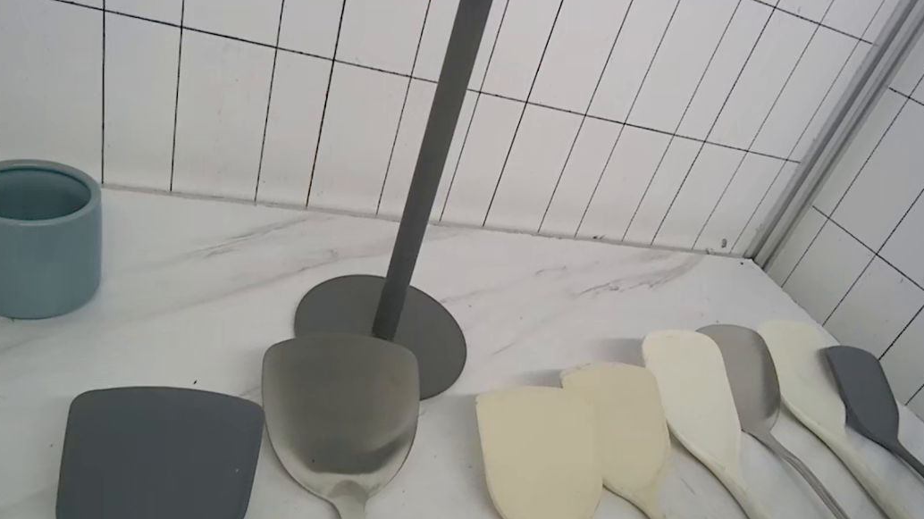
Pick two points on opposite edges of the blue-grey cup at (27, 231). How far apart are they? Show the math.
Physical size ≈ 9.6 cm
Edge pixels: (26, 159), (30, 318)
Size in the image = sqrt((30 - 26)^2 + (318 - 159)^2) = 159 px
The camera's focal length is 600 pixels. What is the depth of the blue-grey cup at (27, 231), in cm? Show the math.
Depth = focal length * physical size / size in the image = 600 * 9.6 / 159 = 36.2 cm
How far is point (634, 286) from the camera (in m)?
0.673
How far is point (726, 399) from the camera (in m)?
0.513
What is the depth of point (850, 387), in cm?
58.7
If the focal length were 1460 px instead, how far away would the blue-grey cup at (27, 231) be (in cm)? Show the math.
Depth = focal length * physical size / size in the image = 1460 * 9.6 / 159 = 88.2 cm
